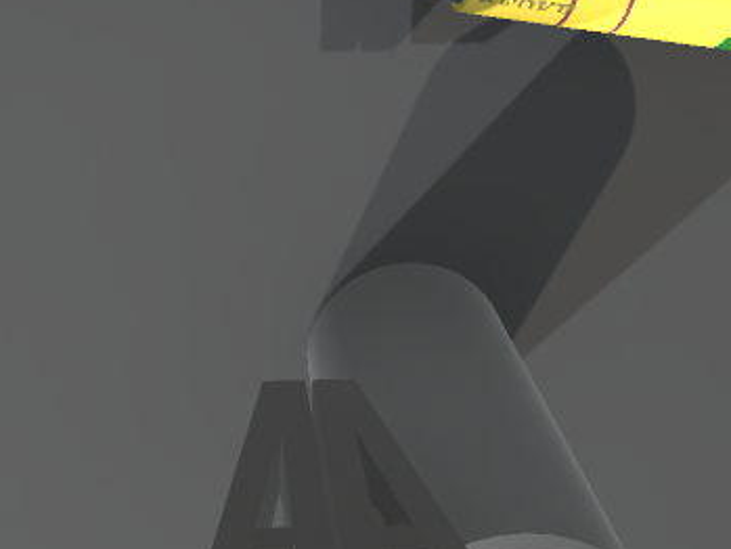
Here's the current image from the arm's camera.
At what distance from the camera does the cylinder at (497, 474) appear?
119 millimeters.

At what distance from the camera does pixel (428, 401) appear?
133 millimeters.

At what distance from the camera does pixel (606, 499) appear?
186 millimeters.

At what distance from the camera does pixel (711, 392) appear?
181 millimeters.

At what distance from the camera does pixel (233, 415) appear?
172 millimeters.

At what distance from the camera does pixel (442, 103) appear?
158 millimeters.

Report the point-to-point distance between pixel (7, 210) and the cylinder at (497, 474).
74 millimeters.

What's the camera's distance to pixel (585, 32)?
156 millimeters.

